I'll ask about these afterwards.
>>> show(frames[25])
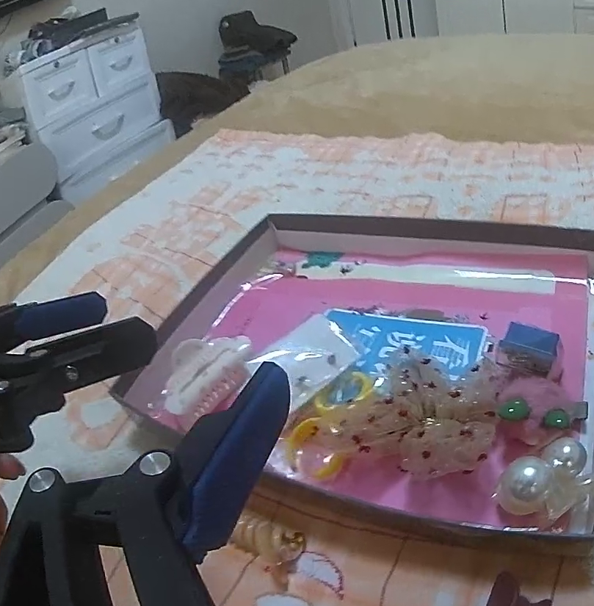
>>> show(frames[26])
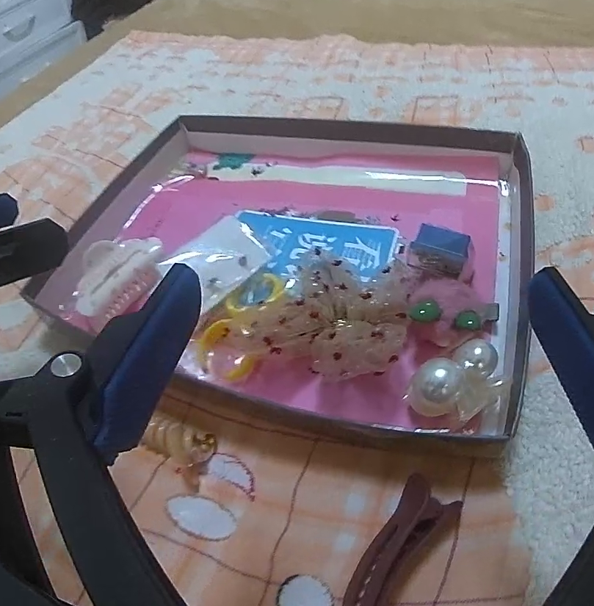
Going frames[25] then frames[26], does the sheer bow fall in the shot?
no
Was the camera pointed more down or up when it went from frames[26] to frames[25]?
up
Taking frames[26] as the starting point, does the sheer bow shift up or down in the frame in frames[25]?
down
